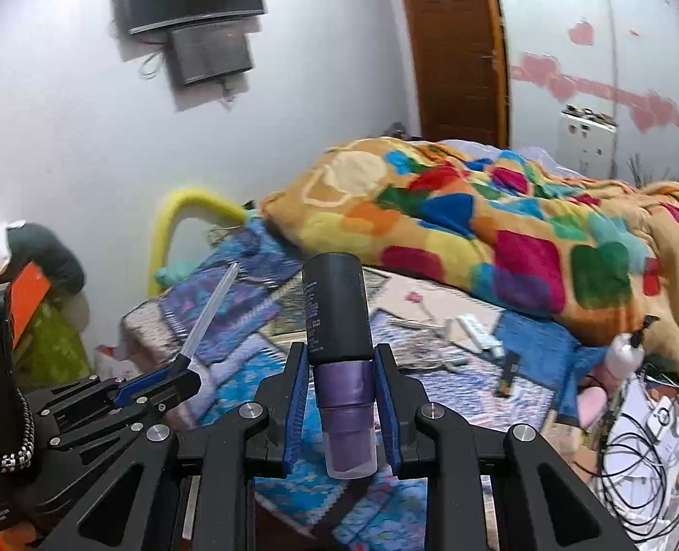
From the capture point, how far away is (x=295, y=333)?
1.697 ft

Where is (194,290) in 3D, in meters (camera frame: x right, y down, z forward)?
(-0.315, 0.032, 0.609)

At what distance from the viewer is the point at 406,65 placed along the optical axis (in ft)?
7.625

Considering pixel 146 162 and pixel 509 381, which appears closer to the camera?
pixel 509 381

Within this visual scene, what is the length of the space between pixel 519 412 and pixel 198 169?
55.70 inches

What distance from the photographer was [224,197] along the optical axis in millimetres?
1381

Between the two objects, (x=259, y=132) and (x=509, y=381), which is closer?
(x=509, y=381)

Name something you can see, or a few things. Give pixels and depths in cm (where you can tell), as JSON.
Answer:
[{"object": "bottle", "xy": [338, 312], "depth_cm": 11.2}, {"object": "wardrobe doors", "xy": [592, 51]}]

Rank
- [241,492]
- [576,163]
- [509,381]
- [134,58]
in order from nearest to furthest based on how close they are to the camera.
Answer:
1. [241,492]
2. [509,381]
3. [134,58]
4. [576,163]

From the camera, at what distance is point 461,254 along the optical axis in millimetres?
558

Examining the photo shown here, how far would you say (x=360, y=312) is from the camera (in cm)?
11.5

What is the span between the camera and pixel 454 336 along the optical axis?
0.446 meters

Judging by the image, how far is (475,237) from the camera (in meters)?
0.568

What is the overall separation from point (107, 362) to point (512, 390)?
3.829ft

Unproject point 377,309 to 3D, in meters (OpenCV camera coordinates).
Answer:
(0.065, 0.059, 0.525)

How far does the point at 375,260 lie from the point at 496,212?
276mm

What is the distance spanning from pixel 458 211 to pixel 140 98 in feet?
4.021

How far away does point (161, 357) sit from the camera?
46.7cm
